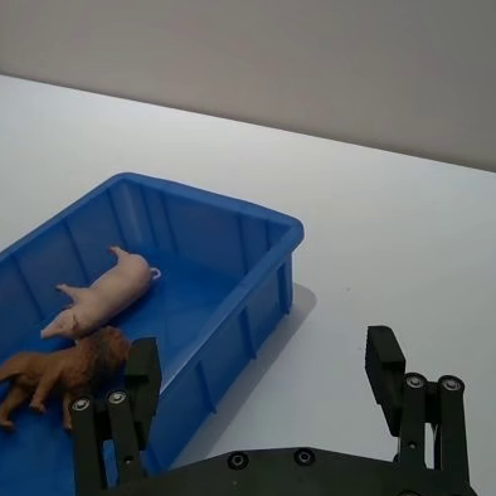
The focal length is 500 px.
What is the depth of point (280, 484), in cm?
10.7
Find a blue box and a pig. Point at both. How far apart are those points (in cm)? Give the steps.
Blue box: at (220, 249), depth: about 38.8 cm
Pig: at (117, 288), depth: about 36.4 cm
Gap in the image plane: about 7.9 cm
Depth gap = 38.8 - 36.4 = 2.4 cm
Straight-line distance = sqrt(gap in the image plane^2 + depth gap^2) = sqrt(7.9^2 + 2.4^2) = 8.3 cm
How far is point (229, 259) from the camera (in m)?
0.389
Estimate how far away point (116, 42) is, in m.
0.691
